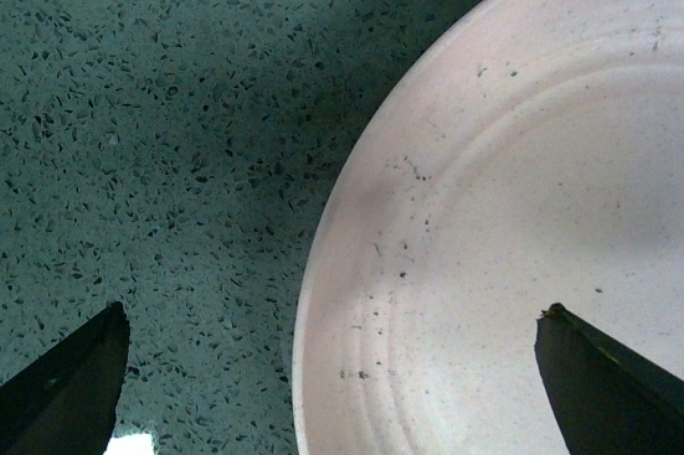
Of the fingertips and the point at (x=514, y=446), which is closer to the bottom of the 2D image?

The point at (x=514, y=446)

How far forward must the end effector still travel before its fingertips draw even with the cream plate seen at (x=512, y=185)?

About 0.053 m

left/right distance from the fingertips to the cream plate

Right by 0.058 m

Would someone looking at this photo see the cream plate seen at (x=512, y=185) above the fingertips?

Yes

